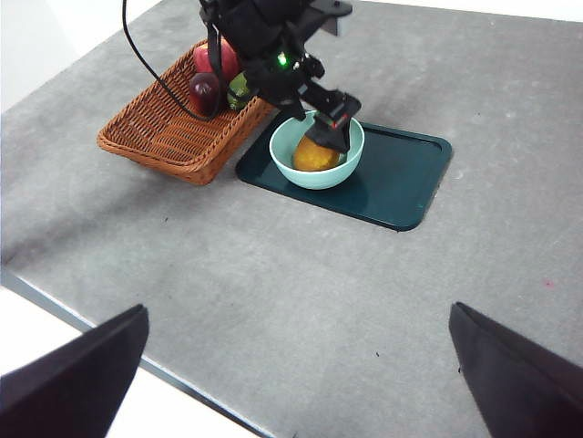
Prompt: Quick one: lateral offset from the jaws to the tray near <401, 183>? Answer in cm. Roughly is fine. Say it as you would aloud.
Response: Right by thirteen centimetres

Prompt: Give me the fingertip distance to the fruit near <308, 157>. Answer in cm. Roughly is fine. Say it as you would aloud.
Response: Forty-one centimetres

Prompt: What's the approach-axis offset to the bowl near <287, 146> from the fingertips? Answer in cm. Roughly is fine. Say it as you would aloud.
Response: Forty-four centimetres

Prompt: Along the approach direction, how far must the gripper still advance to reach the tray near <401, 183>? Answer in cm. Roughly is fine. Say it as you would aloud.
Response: Forty centimetres

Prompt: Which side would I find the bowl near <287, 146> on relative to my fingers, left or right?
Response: Left

